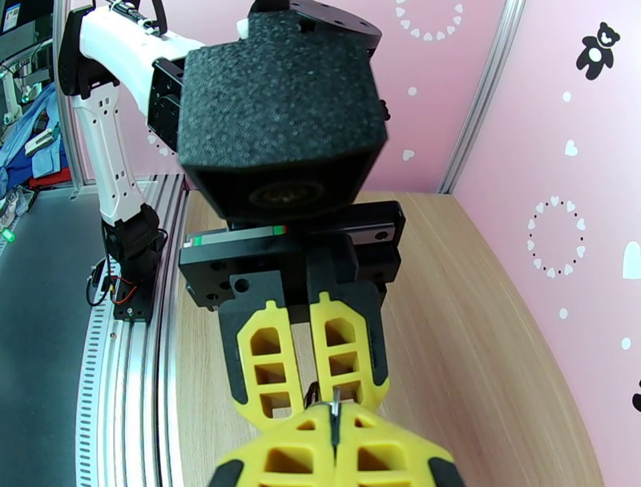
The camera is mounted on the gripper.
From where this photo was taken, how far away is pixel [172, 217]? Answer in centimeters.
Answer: I'd estimate 64.0 cm.
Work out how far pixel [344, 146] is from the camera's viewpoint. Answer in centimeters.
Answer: 6.0 cm, roughly.
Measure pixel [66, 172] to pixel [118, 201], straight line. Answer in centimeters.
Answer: It comes to 51.9 cm.
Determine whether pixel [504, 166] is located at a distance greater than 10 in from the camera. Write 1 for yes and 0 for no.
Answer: 1
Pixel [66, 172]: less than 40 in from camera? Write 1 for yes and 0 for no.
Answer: 1
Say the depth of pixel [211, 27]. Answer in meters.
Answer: It's about 0.538 m away.
